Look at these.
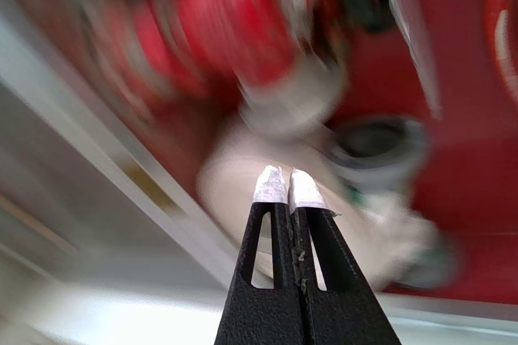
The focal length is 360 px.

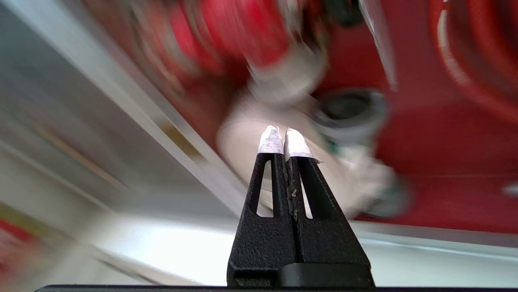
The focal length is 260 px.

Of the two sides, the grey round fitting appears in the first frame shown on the right.
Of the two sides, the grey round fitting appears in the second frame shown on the right.
